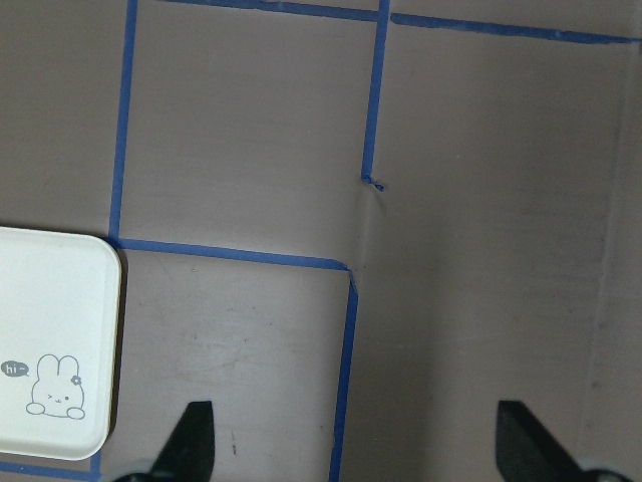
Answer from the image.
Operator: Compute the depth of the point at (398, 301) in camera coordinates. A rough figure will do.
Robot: 46 cm.
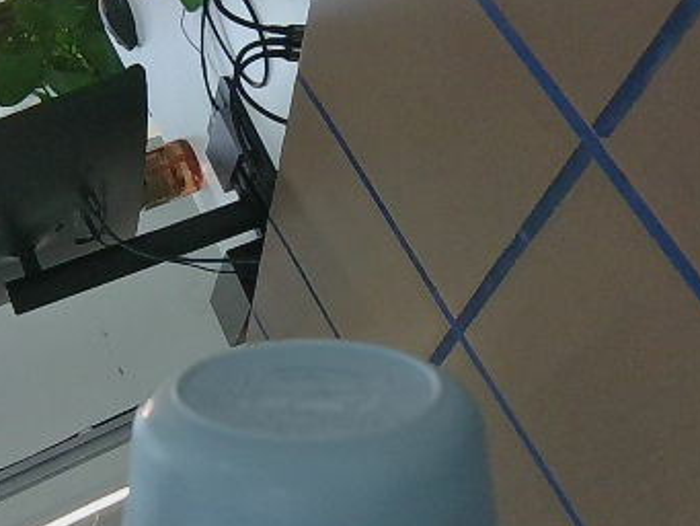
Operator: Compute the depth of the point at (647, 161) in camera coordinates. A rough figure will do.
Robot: 43 cm.
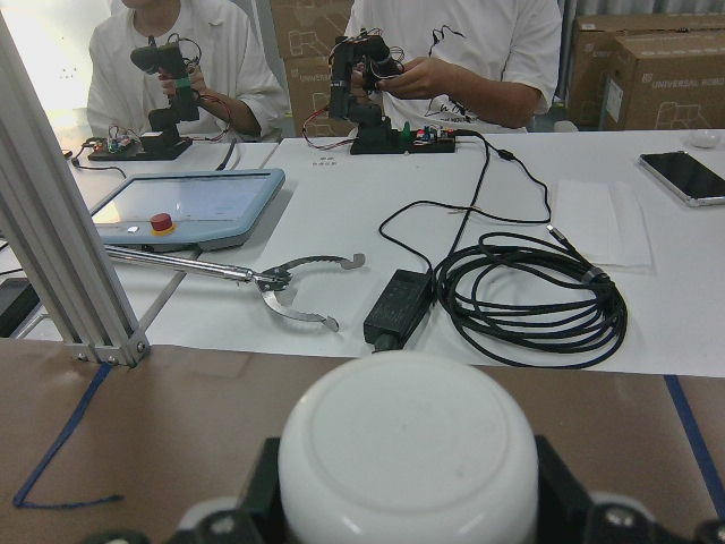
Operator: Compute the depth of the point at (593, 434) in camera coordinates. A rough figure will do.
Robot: 38 cm.
